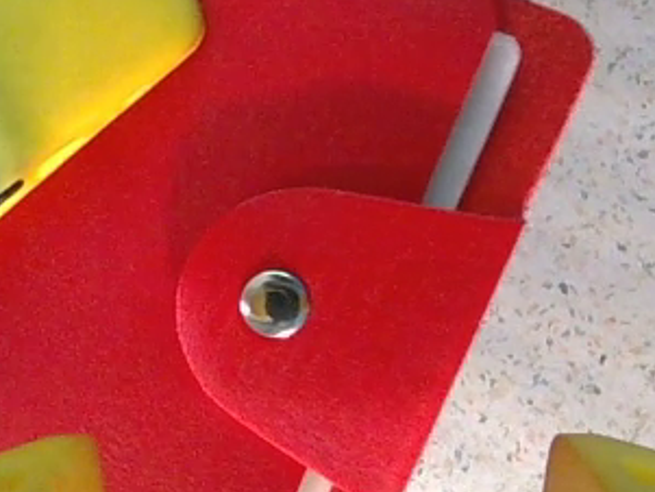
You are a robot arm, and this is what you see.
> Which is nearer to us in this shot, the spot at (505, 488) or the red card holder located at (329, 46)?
red card holder located at (329, 46)
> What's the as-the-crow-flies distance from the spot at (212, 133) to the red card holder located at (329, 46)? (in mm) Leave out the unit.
21
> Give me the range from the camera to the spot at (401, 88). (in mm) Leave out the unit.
119
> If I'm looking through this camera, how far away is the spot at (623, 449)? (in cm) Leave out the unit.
9
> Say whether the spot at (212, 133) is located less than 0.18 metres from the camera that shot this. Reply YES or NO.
YES
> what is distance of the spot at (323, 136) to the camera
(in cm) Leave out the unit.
12
